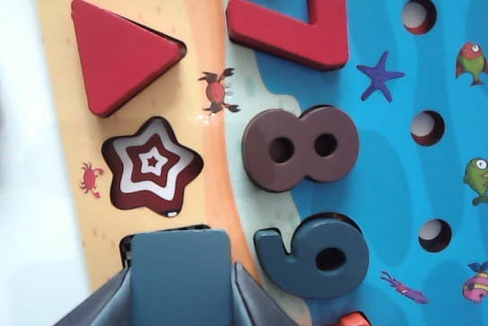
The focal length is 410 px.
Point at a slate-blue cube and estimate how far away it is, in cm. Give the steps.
Location: (179, 276)
Endpoints: (131, 283), (230, 279)
Size in the image = √((230 − 131)² + (283 − 279)²) = 99 px
Physical size ≈ 2.7 cm
Distance = focal length × physical size ÷ size in the image = 410 × 2.7 ÷ 99 = 11.2 cm
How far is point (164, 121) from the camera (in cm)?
14.5
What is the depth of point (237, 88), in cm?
14.2
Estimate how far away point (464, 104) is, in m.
0.148
